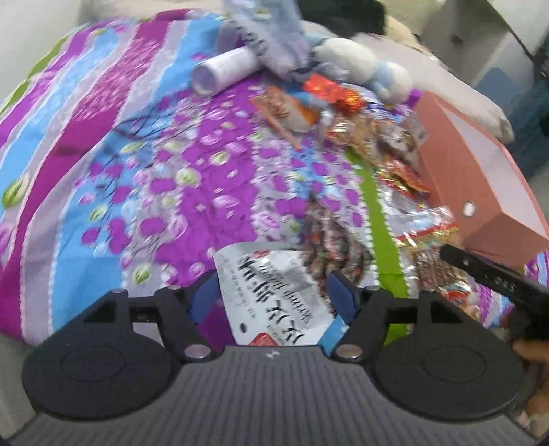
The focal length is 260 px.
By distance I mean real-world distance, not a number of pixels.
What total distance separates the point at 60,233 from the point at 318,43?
22.22 inches

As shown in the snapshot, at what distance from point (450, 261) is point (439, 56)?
7.917 ft

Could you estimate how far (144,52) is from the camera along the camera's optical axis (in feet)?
1.23

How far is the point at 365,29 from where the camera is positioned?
755 millimetres

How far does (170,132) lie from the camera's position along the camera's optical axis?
0.28 m

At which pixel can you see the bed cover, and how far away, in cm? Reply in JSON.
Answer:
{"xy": [144, 164], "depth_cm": 24.3}

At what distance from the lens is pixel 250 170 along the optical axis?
0.29 meters

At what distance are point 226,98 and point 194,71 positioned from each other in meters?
0.07

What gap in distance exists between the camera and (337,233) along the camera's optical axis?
0.802ft

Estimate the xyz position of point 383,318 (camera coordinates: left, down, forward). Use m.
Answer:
(-0.037, 0.035, 0.077)

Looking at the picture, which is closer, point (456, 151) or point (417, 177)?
point (456, 151)

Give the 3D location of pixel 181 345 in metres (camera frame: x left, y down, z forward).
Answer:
(0.025, 0.036, 0.061)

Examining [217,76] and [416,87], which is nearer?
[217,76]

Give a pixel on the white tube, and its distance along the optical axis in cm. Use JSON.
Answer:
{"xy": [223, 70], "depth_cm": 33.2}

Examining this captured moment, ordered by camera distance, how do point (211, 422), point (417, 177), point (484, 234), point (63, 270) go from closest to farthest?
point (211, 422) → point (63, 270) → point (484, 234) → point (417, 177)

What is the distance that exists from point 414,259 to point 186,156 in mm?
305

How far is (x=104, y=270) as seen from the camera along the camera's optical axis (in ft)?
0.59

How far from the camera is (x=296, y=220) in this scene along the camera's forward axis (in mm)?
268

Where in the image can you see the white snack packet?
(274, 302)

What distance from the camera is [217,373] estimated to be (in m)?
0.05
